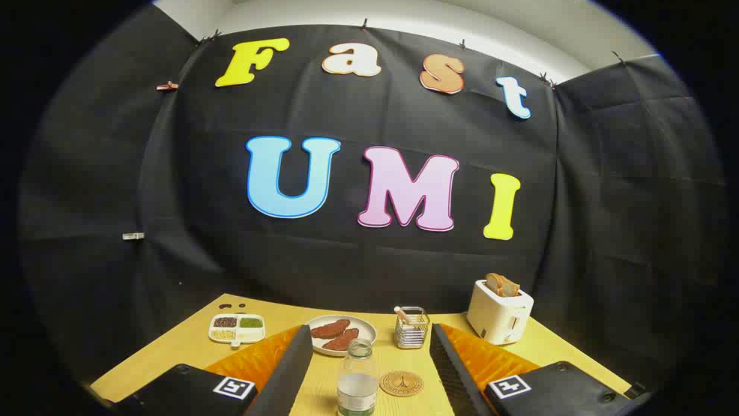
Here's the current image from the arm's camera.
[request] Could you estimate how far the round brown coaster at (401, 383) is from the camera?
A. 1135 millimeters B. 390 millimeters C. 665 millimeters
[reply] B. 390 millimeters
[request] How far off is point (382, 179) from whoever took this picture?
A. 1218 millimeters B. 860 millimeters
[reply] B. 860 millimeters
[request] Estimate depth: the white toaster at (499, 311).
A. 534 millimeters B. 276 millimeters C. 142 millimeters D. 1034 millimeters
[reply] A. 534 millimeters
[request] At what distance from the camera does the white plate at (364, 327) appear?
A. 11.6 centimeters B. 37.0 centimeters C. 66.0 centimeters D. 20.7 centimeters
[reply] C. 66.0 centimeters
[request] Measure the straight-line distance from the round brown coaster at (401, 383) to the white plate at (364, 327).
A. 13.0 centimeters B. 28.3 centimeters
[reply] B. 28.3 centimeters
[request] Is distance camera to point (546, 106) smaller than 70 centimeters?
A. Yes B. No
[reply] B. No
